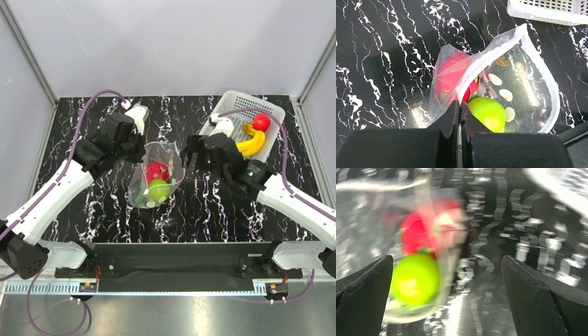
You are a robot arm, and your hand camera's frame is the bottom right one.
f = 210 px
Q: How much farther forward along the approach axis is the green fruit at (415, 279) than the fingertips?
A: ~6.1 cm
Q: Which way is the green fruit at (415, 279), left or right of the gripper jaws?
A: left
